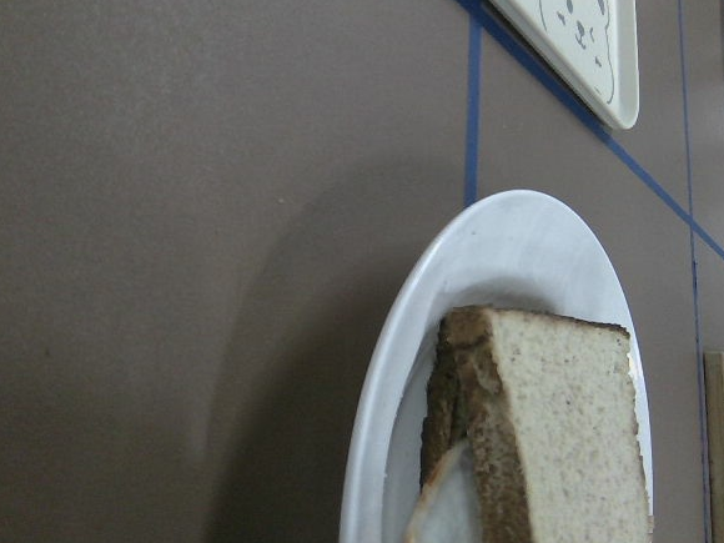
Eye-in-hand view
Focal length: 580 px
* **the point at (174, 323) distance to camera:** 145 millimeters
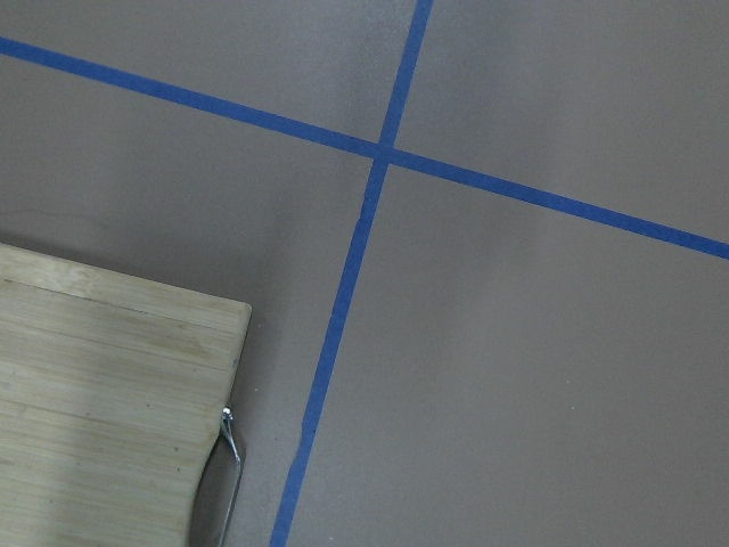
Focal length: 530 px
* **the point at (628, 479) distance to camera:** 355 millimeters
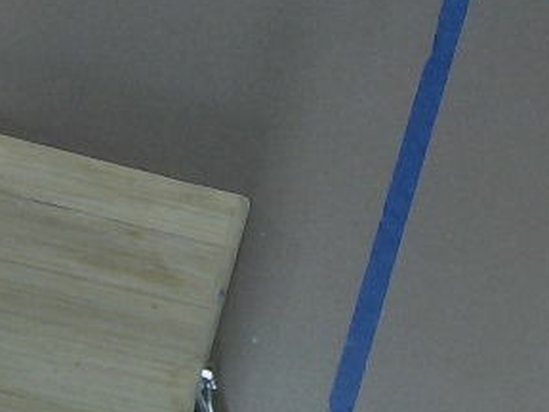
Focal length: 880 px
* **the point at (100, 370) distance to camera:** 335 millimeters
